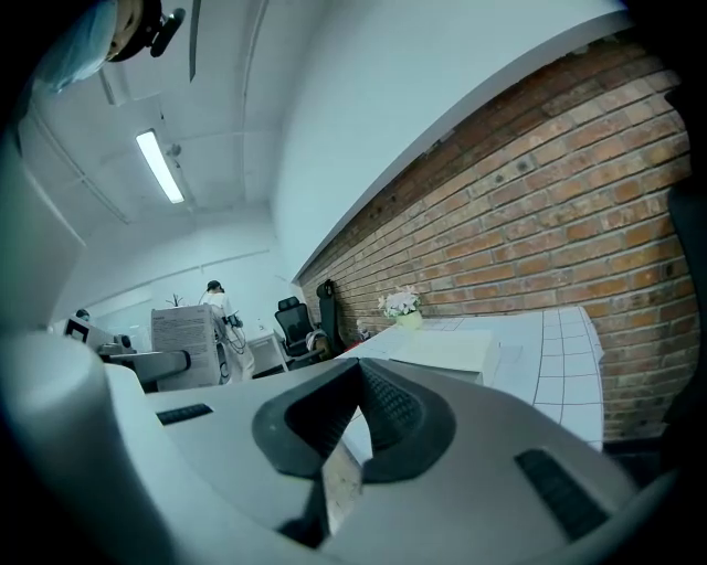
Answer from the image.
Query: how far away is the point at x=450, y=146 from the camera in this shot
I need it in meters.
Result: 0.474 m or so.
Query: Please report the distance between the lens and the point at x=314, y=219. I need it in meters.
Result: That's 1.306 m.
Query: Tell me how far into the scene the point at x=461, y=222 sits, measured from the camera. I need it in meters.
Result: 0.548 m.
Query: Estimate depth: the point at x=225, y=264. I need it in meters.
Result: 2.539 m or so.
